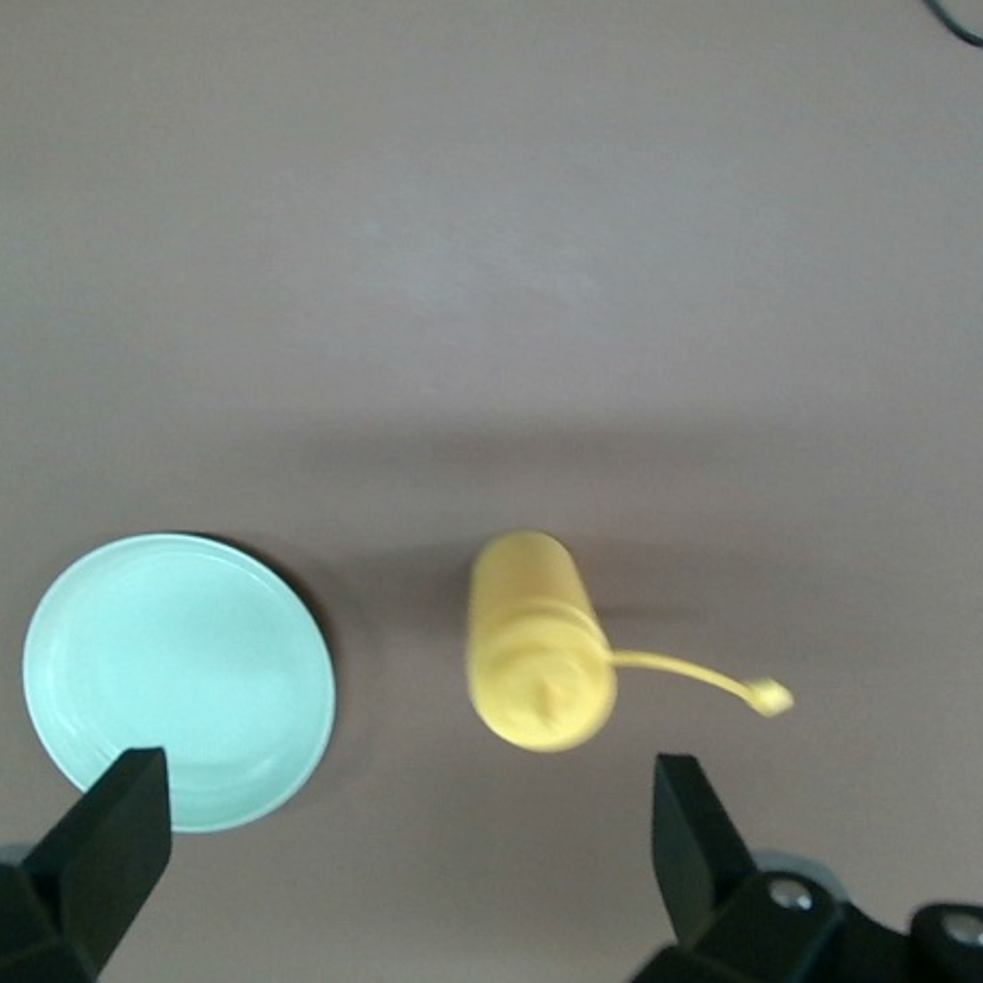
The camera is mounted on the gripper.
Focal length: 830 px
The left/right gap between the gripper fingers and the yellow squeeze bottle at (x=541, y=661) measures 4.2 cm right.
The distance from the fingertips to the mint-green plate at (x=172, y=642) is 41.5 cm.
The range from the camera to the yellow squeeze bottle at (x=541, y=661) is 35.3 cm.
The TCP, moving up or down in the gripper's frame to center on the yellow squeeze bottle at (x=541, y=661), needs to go 4.2 cm down.
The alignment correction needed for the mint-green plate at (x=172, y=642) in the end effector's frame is 18.0 cm left and 9.1 cm down.
